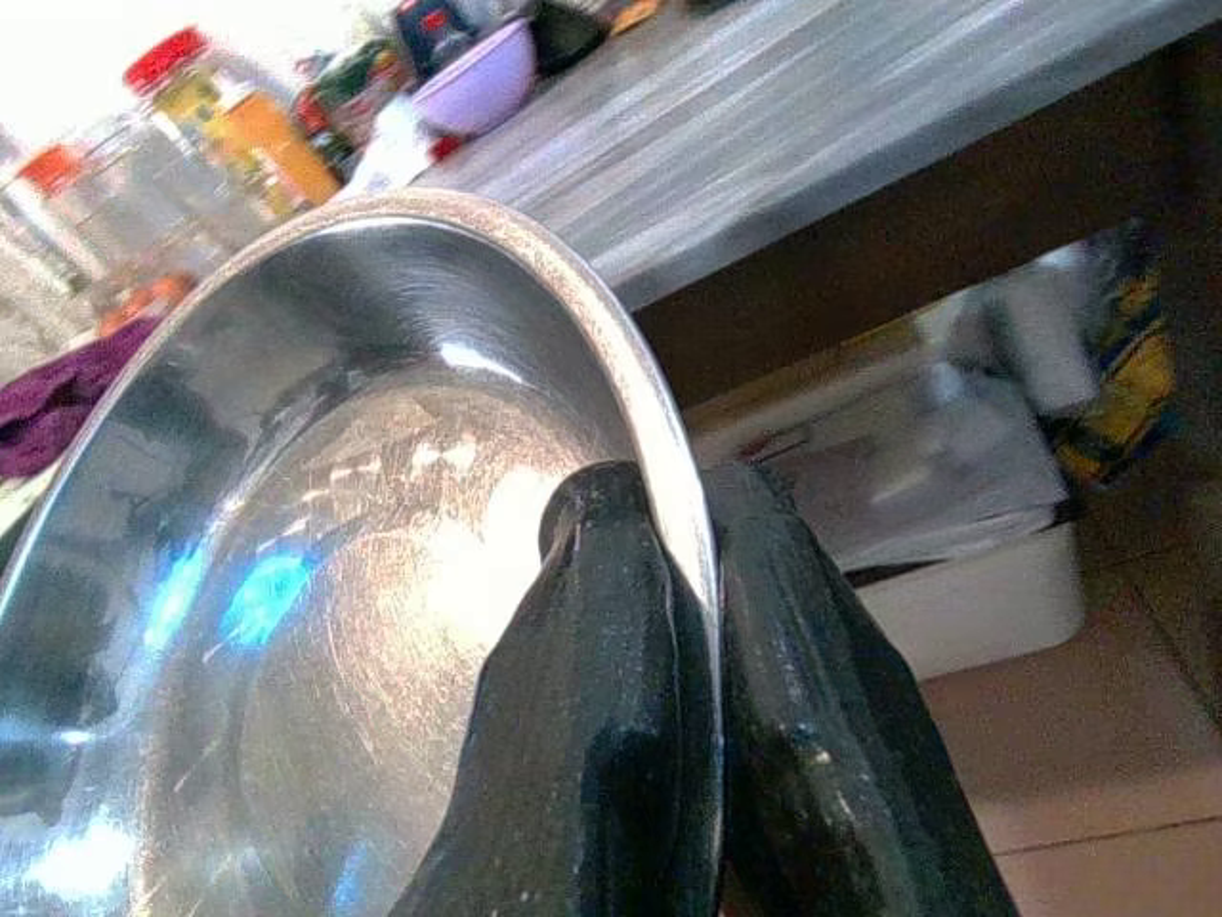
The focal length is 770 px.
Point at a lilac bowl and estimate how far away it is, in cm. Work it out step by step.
Location: (485, 85)
Edge pixels: (431, 127), (533, 49)
Apparent size = sqrt((533 - 431)^2 + (127 - 49)^2) = 128 px
Real size: about 12.3 cm
Distance = focal length * real size / apparent size = 770 * 12.3 / 128 = 74.0 cm
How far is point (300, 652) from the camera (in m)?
0.152
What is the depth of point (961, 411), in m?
0.772
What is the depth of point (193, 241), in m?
0.924
